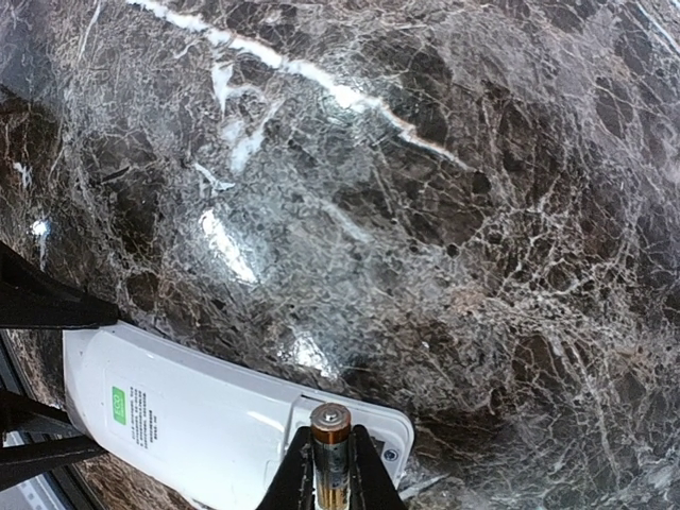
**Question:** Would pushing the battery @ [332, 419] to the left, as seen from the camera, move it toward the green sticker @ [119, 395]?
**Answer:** yes

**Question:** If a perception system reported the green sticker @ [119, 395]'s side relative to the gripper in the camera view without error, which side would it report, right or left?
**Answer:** left

